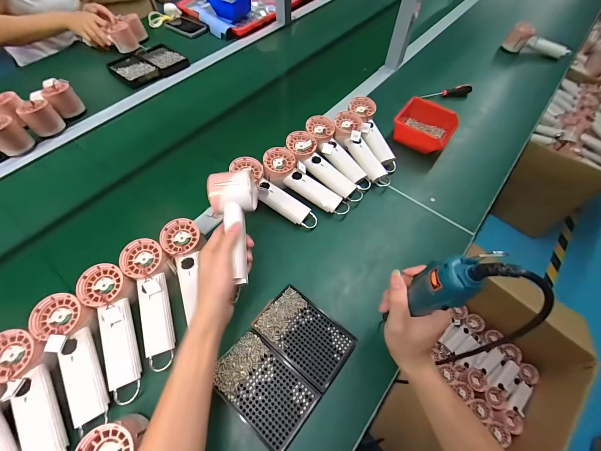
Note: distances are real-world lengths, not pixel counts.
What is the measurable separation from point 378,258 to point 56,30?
3.991ft

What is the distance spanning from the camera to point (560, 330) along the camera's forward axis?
868mm

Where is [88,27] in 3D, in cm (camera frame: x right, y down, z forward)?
(-64.7, -60.4, 84.6)

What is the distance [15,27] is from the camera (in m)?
0.839

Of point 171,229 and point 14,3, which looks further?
point 14,3

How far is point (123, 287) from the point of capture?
0.418 metres

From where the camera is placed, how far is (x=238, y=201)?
15.88 inches

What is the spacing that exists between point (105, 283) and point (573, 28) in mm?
1671

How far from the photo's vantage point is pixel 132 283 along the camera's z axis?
0.432 m

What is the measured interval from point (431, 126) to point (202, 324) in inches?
25.68

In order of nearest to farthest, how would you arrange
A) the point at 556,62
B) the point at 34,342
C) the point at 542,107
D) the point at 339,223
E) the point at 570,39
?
the point at 34,342, the point at 339,223, the point at 542,107, the point at 556,62, the point at 570,39

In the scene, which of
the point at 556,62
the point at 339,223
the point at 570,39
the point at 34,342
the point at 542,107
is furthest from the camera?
the point at 570,39

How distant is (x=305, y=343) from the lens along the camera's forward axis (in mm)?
413

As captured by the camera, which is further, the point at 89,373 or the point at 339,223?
the point at 339,223

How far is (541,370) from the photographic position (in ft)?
3.208

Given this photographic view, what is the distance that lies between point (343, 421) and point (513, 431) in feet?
2.796

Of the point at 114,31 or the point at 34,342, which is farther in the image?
the point at 114,31

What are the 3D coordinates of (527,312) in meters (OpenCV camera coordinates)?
(0.777, 0.297, 0.946)

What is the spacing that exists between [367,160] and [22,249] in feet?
2.280

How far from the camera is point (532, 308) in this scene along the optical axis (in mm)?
903

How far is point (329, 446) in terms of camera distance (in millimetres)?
389

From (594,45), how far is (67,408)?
2.390 m

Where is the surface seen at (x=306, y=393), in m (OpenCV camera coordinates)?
(0.009, 0.231, 0.380)
